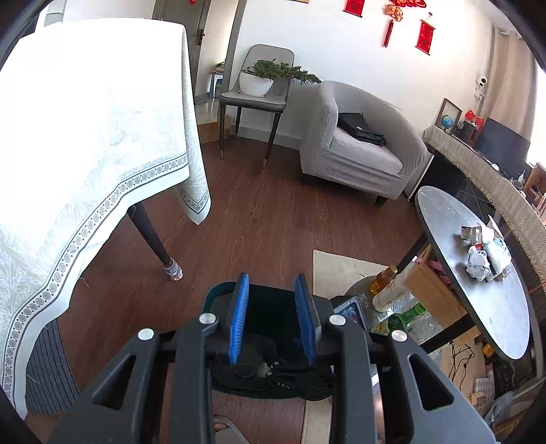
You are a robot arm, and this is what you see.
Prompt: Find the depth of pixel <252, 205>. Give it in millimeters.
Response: 1046

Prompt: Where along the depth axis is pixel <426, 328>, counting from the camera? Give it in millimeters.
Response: 366

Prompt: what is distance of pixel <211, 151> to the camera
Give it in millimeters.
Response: 1405

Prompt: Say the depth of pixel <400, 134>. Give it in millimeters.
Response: 1068

